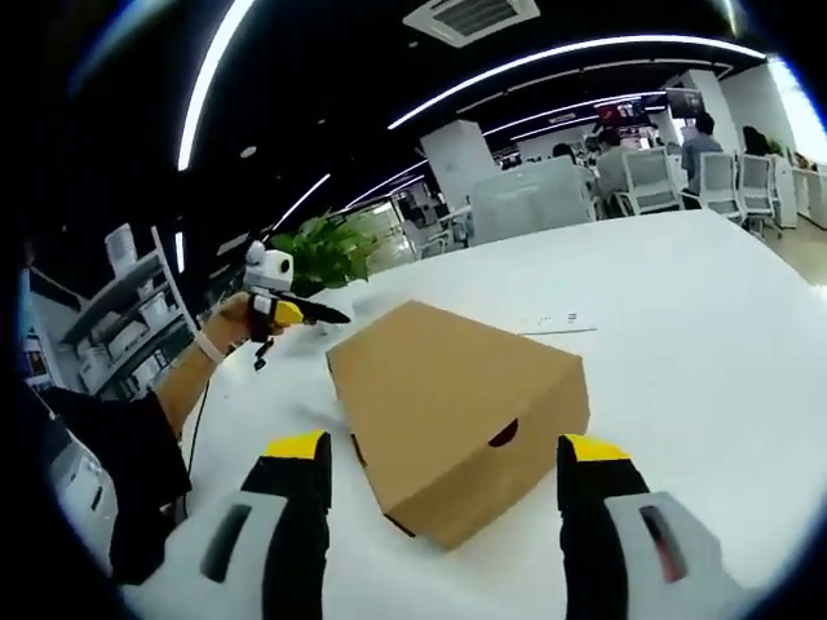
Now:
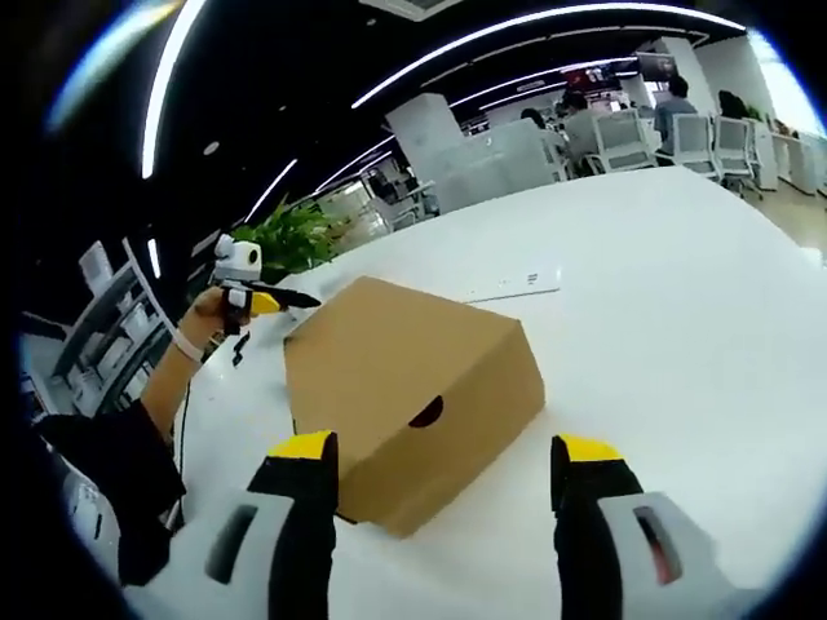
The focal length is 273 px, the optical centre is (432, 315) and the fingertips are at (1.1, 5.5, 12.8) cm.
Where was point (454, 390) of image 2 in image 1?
[524, 417]
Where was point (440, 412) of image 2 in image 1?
[513, 435]
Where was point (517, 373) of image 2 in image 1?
[572, 406]
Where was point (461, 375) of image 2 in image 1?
[530, 404]
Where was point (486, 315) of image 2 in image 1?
[547, 350]
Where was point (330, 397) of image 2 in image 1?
[392, 416]
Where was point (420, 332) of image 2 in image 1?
[484, 362]
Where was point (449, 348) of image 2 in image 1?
[516, 378]
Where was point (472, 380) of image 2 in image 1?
[536, 410]
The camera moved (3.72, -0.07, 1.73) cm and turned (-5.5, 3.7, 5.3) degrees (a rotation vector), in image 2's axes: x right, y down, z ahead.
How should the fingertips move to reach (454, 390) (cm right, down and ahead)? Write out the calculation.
In image 1: (524, 417)
Lens distortion: too large to triangulate
Depth by eye ≈ 13.5 cm
Right of the camera = (x − centre x) × depth ÷ focal length = (454 − 432) × 13.5 ÷ 273 = 1.1 cm
Down from the camera = (y − centre y) × depth ÷ focal length = (390 − 315) × 13.5 ÷ 273 = 3.7 cm
From the fingertips = (right, down, depth) − fingertips = (1.1, 3.7, 13.5) − (1.1, 5.5, 12.8) = (0.0, -1.8, 0.7) cm
Between the fingers? maybe
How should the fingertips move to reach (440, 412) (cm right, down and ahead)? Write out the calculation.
In image 1: (513, 435)
Lens distortion: too large to triangulate
Depth by eye ≈ 13.4 cm
Right of the camera ≈ 0.4 cm
Down from the camera ≈ 5.0 cm
From the fingertips = (right, down, depth) − fingertips = (0.4, 5.0, 13.4) − (1.1, 5.5, 12.8) = (-0.7, -0.5, 0.6) cm
Between the fingers? maybe
